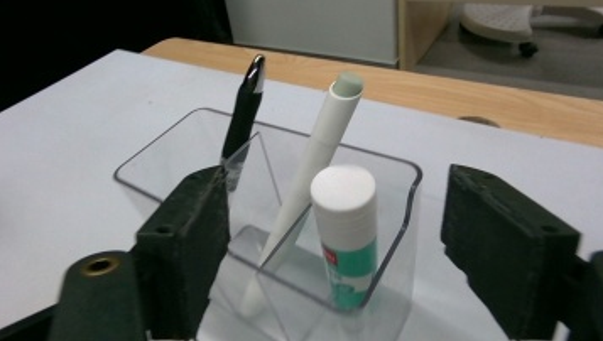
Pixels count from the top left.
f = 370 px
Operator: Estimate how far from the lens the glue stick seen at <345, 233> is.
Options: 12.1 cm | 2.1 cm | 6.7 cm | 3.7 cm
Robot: 12.1 cm
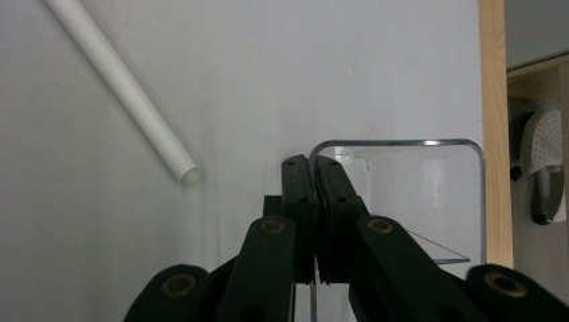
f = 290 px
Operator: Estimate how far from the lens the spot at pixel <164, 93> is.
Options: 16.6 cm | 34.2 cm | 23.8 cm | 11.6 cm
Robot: 16.6 cm
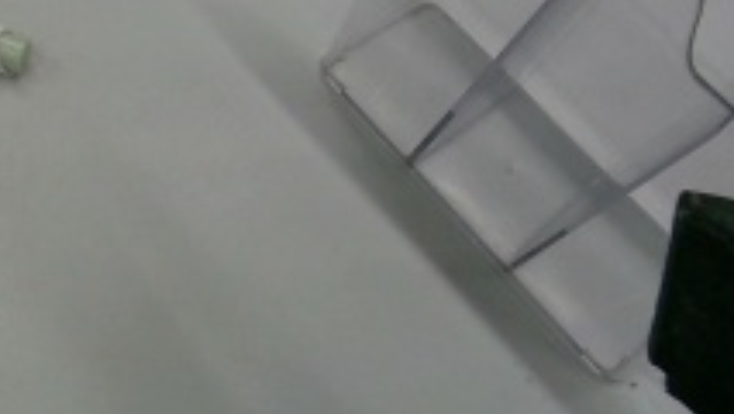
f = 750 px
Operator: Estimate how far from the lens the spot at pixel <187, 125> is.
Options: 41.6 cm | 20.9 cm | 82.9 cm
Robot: 20.9 cm
